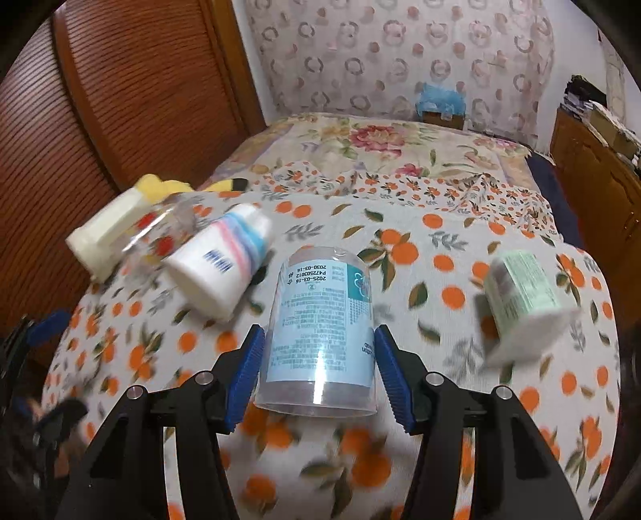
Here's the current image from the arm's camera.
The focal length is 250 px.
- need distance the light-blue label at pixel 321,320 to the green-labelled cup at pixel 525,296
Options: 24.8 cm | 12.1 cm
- 12.1 cm
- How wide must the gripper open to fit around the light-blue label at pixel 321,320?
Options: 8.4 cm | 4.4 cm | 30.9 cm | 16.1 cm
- 4.4 cm
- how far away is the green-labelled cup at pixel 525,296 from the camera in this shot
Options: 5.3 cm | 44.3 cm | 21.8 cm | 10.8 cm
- 10.8 cm
